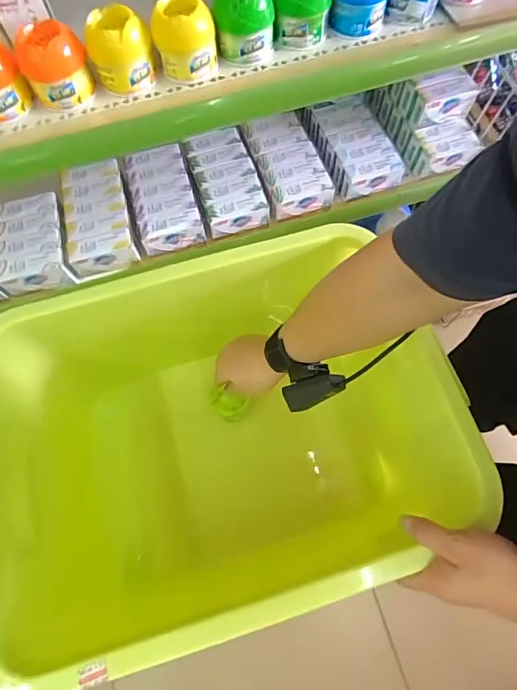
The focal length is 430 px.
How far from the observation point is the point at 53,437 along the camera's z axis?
23.73 inches

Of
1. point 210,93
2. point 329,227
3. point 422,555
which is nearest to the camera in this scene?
point 422,555

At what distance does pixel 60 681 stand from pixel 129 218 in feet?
1.83

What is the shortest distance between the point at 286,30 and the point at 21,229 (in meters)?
0.49

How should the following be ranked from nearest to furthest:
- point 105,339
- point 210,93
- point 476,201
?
1. point 476,201
2. point 210,93
3. point 105,339

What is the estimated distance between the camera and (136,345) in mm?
637

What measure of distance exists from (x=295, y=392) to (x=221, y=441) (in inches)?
10.72

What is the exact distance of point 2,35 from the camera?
1.507 ft

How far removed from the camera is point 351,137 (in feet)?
2.35

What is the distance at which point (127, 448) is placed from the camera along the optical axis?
2.203 feet

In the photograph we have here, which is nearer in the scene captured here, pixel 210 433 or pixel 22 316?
pixel 22 316

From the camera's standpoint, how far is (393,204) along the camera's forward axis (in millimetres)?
760

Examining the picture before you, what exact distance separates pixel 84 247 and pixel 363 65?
0.47 metres

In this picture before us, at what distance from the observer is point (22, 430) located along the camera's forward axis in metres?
0.56

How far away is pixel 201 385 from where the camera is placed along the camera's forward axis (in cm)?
73.1

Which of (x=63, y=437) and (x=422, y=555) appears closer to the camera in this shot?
(x=422, y=555)

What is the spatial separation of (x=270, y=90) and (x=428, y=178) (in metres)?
0.40

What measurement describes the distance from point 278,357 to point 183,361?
288 millimetres

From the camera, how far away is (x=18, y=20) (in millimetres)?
451

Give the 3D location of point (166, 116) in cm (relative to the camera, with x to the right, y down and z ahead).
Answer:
(-10.2, -25.3, 45.3)

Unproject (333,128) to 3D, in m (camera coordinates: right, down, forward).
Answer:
(0.133, -0.381, 0.720)

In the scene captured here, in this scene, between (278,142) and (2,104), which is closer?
(2,104)

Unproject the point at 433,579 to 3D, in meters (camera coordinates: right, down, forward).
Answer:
(0.152, 0.202, 0.392)
